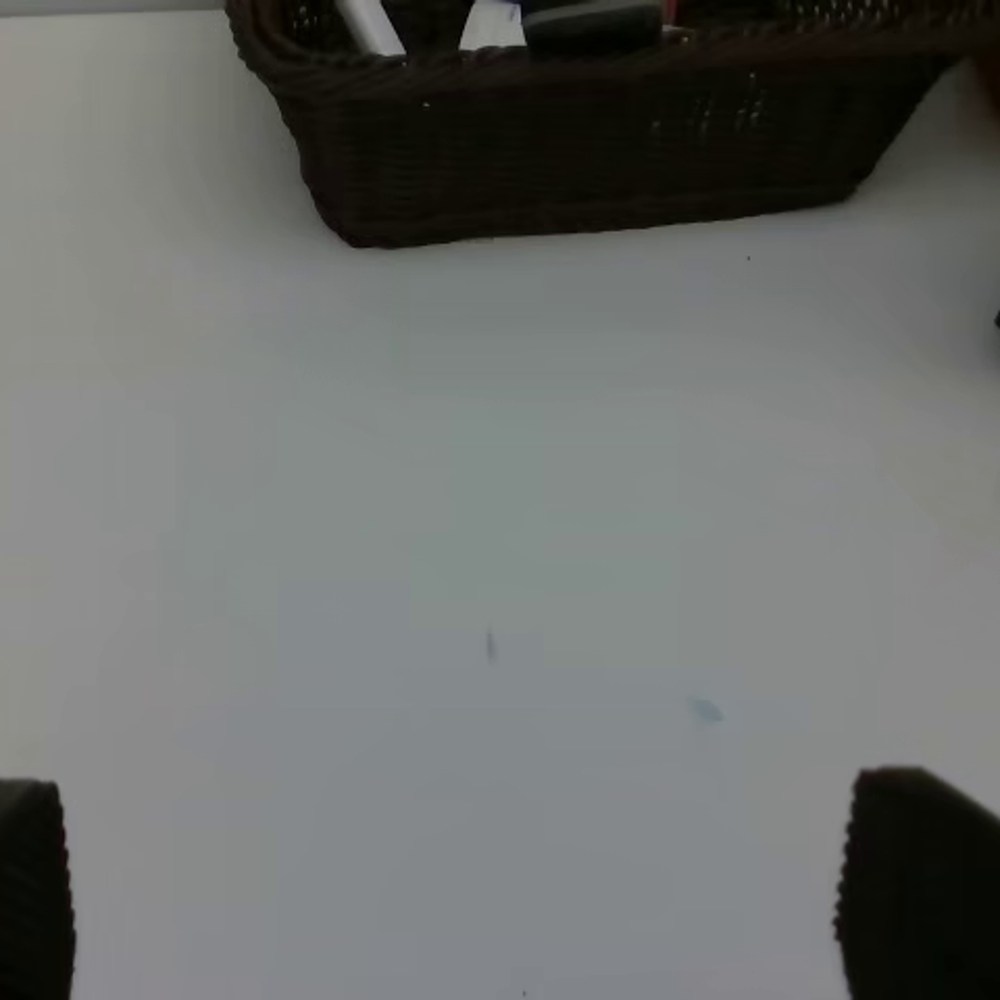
To get the tool pointing straight at the dark basket at pixel 578,146, which way do I go and by how much? Report lengths in centimetres. Roughly is fine. Return JSON. Count right and up as positive.

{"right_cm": 5, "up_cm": 2}

